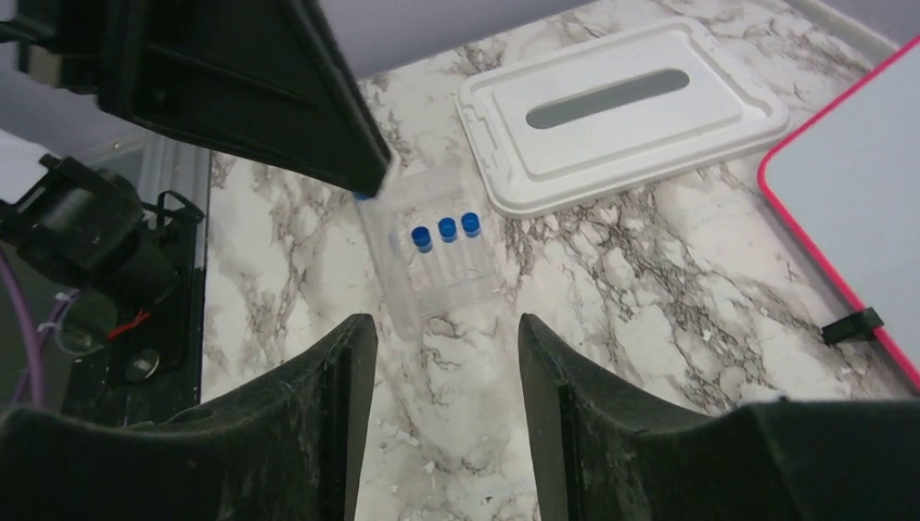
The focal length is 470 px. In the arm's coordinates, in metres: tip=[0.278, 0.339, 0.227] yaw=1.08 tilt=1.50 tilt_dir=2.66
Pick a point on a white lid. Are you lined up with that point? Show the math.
White lid: at (611, 114)
Spot straight below the gripper: (501, 471)
Offset right in the picture ≈ 0.129 m
Offset up in the picture ≈ 0.319 m
Picture right, in the arm's axes = (cos(yaw), sin(yaw)) = (cos(1.08), sin(1.08)) = (0.471, 0.882)
Picture up, in the arm's axes = (-sin(yaw), cos(yaw)) = (-0.882, 0.471)
Move = offset right * picture right + offset up * picture up = 0.129 * (0.471, 0.882) + 0.319 * (-0.882, 0.471) = (-0.221, 0.264) m
New position = tip + move = (0.278, 0.339) + (-0.221, 0.264) = (0.057, 0.603) m
Length of the move = sqrt((-0.221)^2 + 0.264^2) = 0.344 m
Lined up (within 0.02 m)? 0.344 >= 0.02, so no
